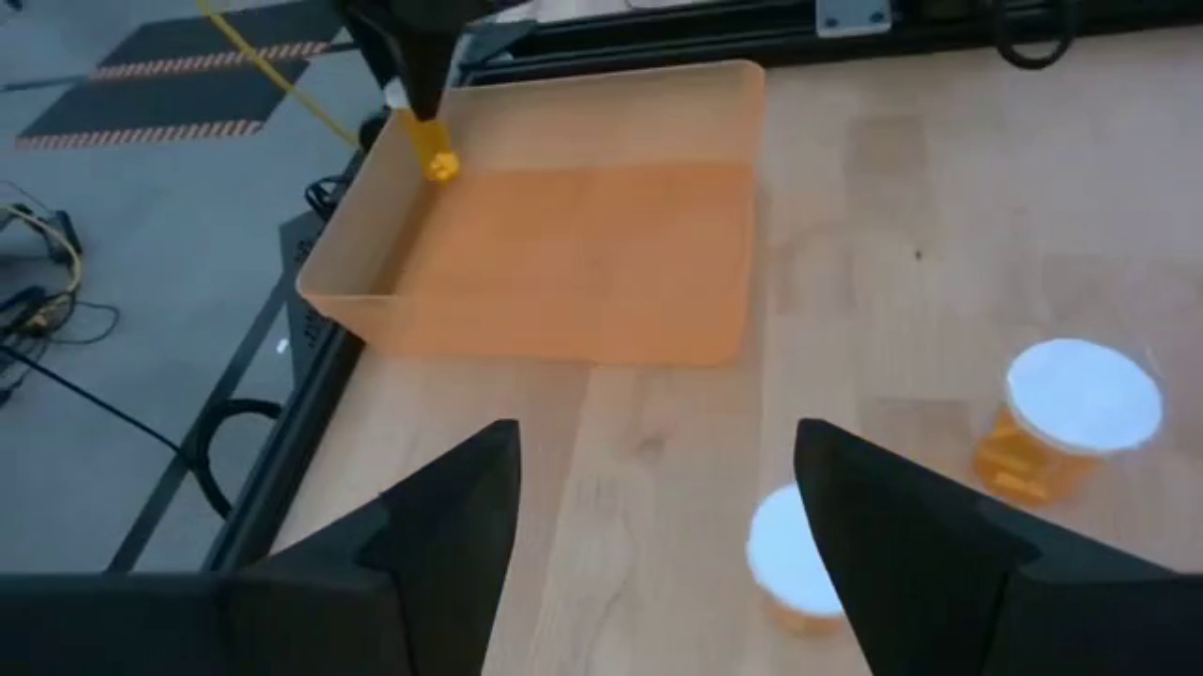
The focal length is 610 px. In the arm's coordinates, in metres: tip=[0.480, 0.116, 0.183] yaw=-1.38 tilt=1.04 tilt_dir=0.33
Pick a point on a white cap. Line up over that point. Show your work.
White cap: pixel (1083, 397)
Spot straight below the gripper: (734, 658)
Gap right in the picture ~ 0.135 m
Gap up in the picture ~ 0.064 m
Picture right, in the arm's axes = (cos(yaw), sin(yaw)) = (cos(-1.38), sin(-1.38)) = (0.190, -0.982)
Picture up, in the arm's axes = (-sin(yaw), cos(yaw)) = (0.982, 0.190)
Move = gap right * picture right + gap up * picture up = 0.135 * (0.190, -0.982) + 0.064 * (0.982, 0.190) = (0.088, -0.120) m
Target = tip + move = (0.480, 0.116) + (0.088, -0.120) = (0.568, -0.004) m
Distance to move = sqrt(0.088**2 + (-0.120)**2) = 0.149 m
Already lined up (within 0.02 m)? 0.149 >= 0.02, so no
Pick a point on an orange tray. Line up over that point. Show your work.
Orange tray: pixel (566, 256)
Spot straight below the gripper: (734, 658)
Gap right in the picture ~ -0.076 m
Gap up in the picture ~ 0.239 m
Picture right, in the arm's axes = (cos(yaw), sin(yaw)) = (cos(-1.38), sin(-1.38)) = (0.190, -0.982)
Picture up, in the arm's axes = (-sin(yaw), cos(yaw)) = (0.982, 0.190)
Move = gap right * picture right + gap up * picture up = -0.076 * (0.190, -0.982) + 0.239 * (0.982, 0.190) = (0.220, 0.120) m
Target = tip + move = (0.480, 0.116) + (0.220, 0.120) = (0.700, 0.236) m
Distance to move = sqrt(0.220**2 + 0.120**2) = 0.251 m
Already lined up (within 0.02 m)? 0.251 >= 0.02, so no
